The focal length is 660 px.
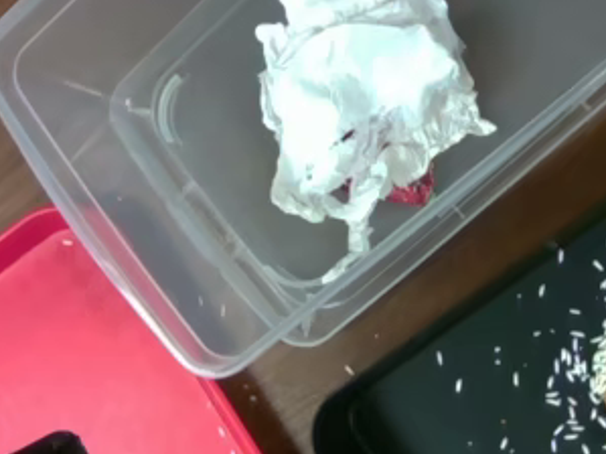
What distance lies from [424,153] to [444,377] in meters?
0.12

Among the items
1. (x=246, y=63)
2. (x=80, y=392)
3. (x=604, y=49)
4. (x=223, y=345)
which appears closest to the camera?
(x=223, y=345)

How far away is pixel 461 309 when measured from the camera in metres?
0.34

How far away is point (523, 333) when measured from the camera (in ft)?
1.08

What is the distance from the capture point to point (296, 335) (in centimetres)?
36.1

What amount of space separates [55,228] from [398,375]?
0.22 metres

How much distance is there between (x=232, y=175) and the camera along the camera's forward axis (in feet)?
1.25

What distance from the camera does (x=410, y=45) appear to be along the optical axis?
0.30 meters

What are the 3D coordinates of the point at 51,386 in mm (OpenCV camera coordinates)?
(-144, 93, 410)

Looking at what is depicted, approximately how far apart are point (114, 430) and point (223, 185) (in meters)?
0.15

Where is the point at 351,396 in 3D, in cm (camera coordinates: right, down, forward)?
(2.7, 9.0, 35.3)

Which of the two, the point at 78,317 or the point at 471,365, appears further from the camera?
the point at 78,317

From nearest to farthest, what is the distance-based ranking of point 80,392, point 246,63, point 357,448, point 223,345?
point 223,345, point 357,448, point 246,63, point 80,392

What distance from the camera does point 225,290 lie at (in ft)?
1.12

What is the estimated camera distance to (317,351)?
365 millimetres

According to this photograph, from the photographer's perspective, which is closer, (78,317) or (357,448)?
(357,448)

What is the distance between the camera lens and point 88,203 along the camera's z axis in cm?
29.6

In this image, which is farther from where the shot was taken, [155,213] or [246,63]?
[246,63]

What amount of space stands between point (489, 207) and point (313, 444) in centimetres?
15.5

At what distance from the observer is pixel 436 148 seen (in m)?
0.33

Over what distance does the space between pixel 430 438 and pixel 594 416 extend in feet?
0.28

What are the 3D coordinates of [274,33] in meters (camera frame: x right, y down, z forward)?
(-0.013, -0.096, 0.332)

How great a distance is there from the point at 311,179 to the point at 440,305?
3.80 inches
